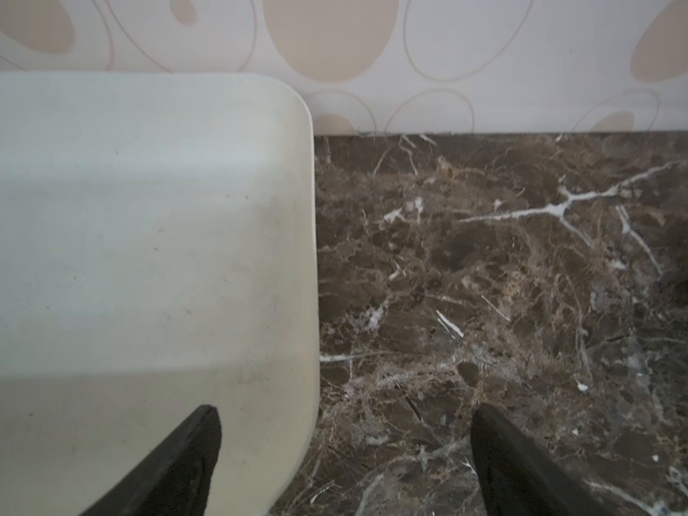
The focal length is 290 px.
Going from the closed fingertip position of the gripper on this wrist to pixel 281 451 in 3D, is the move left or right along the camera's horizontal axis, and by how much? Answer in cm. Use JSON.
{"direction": "left", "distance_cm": 4.0}

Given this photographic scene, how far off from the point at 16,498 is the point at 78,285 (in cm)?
12.6

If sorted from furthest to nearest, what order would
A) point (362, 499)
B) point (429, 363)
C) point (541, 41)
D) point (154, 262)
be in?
point (541, 41) → point (154, 262) → point (429, 363) → point (362, 499)

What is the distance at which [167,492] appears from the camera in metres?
0.069

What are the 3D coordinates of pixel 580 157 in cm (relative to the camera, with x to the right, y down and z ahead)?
(25.4, -10.1, 31.0)

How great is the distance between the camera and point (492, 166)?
0.297m

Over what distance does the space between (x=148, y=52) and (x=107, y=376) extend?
24.1 cm

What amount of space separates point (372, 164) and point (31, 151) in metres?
0.308

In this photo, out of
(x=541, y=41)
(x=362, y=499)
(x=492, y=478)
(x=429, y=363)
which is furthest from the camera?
(x=541, y=41)

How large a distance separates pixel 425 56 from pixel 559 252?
206mm

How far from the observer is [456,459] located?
0.192 metres

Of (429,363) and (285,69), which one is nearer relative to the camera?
(429,363)

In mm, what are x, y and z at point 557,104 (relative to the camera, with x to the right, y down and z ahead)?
(234, -157, 315)

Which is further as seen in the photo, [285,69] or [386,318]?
[285,69]

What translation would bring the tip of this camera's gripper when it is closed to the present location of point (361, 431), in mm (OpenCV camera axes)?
(13, 59, 101)

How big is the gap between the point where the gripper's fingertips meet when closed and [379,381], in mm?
122

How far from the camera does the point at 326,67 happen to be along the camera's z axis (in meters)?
0.263

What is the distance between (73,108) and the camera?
0.229 meters

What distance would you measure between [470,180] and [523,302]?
0.393 ft

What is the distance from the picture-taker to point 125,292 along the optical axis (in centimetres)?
22.5

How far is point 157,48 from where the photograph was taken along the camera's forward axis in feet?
0.787

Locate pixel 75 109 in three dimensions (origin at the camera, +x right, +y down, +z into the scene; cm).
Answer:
(-21.4, -11.1, 22.9)

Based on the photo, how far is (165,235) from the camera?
24.6cm

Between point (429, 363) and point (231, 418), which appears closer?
point (231, 418)

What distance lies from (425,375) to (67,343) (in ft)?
0.851

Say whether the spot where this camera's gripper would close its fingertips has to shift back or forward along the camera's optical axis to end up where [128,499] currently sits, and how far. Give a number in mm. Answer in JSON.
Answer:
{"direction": "back", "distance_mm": 34}

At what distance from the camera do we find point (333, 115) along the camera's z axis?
301mm
